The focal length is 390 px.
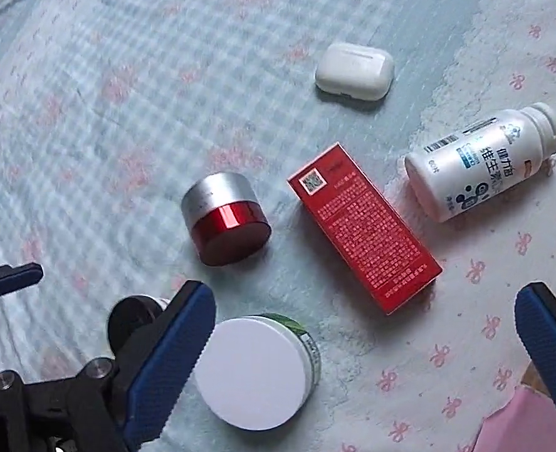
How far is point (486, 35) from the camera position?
25.3cm

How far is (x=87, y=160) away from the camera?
0.339m

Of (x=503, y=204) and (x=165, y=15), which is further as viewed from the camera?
(x=165, y=15)

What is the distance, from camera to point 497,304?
22.0 centimetres

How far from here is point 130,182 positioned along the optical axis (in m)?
0.318

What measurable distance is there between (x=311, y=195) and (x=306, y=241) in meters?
0.044

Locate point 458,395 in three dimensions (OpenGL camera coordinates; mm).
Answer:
(112, -117, -218)

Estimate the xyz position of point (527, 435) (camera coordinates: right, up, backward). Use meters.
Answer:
(0.124, -0.120, -0.153)

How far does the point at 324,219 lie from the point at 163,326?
0.492ft

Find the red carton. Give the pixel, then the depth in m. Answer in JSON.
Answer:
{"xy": [364, 227], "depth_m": 0.221}

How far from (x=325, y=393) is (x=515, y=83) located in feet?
0.890

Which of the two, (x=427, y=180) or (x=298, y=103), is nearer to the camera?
(x=427, y=180)

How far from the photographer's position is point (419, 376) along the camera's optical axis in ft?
0.749

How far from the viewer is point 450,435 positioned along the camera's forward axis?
214 millimetres

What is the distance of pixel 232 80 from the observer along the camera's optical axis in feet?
1.013

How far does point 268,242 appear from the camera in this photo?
0.275 m

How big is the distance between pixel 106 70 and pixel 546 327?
42.1 cm

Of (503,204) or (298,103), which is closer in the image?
(503,204)
